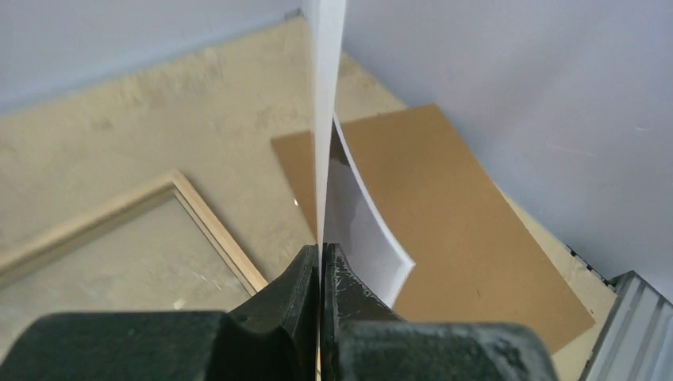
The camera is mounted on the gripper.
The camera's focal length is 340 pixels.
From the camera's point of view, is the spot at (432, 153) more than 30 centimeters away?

Yes.

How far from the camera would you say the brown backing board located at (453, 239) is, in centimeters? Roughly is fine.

Approx. 47 centimeters.

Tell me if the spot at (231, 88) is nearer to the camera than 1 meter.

Yes.

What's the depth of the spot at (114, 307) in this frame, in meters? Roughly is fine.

Approx. 0.34 meters.

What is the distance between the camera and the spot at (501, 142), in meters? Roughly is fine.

Approx. 0.54 meters.

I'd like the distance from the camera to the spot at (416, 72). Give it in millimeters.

Approx. 589 millimeters.

